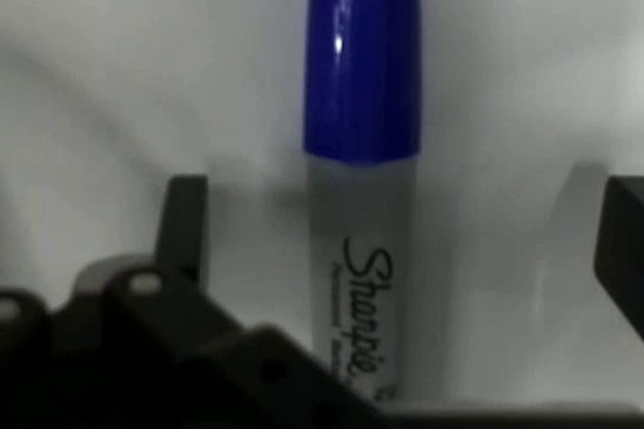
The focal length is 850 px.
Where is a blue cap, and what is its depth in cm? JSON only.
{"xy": [363, 63], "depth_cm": 14.2}
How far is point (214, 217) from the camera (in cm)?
17.1
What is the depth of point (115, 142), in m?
0.17
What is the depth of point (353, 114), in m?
0.14
